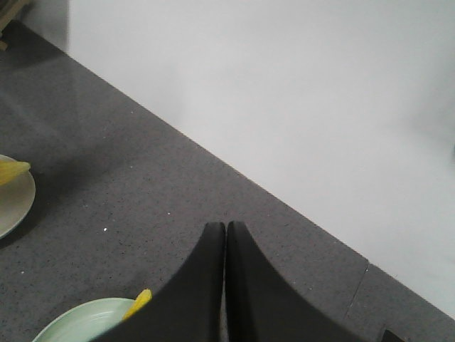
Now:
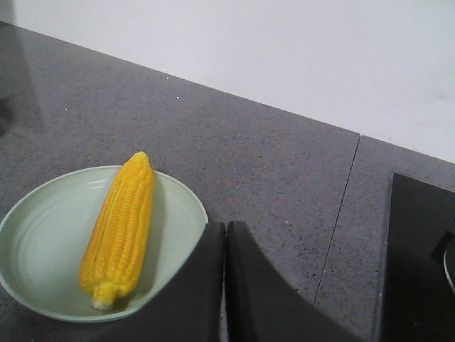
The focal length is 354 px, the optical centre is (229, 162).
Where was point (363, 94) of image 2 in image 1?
[380, 226]
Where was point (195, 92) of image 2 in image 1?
[219, 176]
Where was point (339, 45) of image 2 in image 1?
[365, 179]
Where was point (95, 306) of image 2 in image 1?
out of view
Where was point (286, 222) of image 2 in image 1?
out of view
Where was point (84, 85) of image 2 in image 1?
[116, 155]
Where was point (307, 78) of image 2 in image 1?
[328, 192]
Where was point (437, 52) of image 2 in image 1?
out of view
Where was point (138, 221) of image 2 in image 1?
out of view
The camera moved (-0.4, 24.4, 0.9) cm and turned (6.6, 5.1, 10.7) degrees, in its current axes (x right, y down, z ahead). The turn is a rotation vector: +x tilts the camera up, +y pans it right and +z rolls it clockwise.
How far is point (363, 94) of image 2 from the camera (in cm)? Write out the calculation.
Match in image 1: (380, 226)
Lens distortion: small
Corrected for the turn = (380, 226) rotated by (-6.6, -5.1, -10.7) degrees = (360, 240)
Shift in y = 240 − 94 = 146 px
Pixels from centre = 240 − 162 = 78 px
Depth = (focal length × move down − pixels from centre × move ahead) ÷ shift = (354 × 24.4 − 78 × 0.9) ÷ 146 = (8637.6 − 70.2) ÷ 146 = 8567.4 ÷ 146 = 58.7 cm
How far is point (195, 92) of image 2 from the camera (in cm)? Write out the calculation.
Match in image 1: (219, 176)
Lens distortion: small
Corrected for the turn = (219, 176) rotated by (-6.6, -5.1, -10.7) degrees = (194, 222)
Shift in y = 222 − 92 = 130 px
Pixels from centre = 222 − 162 = 60 px
Depth = (focal length × move down − pixels from centre × move ahead) ÷ shift = (354 × 24.4 − 60 × 0.9) ÷ 130 = (8637.6 − 54) ÷ 130 = 8583.6 ÷ 130 = 66.0 cm
